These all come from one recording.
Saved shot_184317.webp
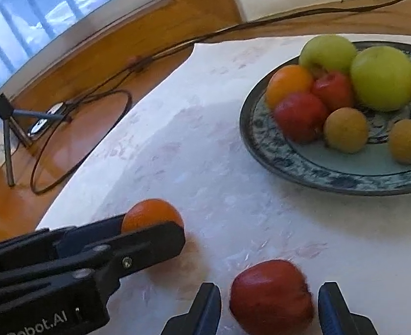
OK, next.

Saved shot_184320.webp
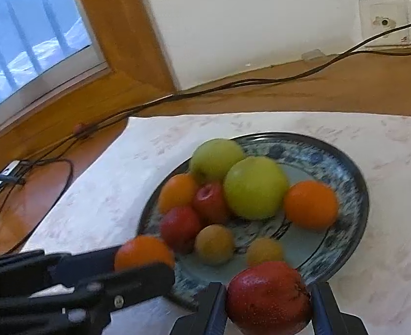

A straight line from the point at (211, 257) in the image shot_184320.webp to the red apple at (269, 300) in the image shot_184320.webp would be 9.2 centimeters long.
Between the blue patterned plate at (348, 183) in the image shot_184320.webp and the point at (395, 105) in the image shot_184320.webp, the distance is 17.0 centimeters.
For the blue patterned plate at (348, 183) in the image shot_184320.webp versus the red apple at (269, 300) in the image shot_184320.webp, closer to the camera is the red apple.
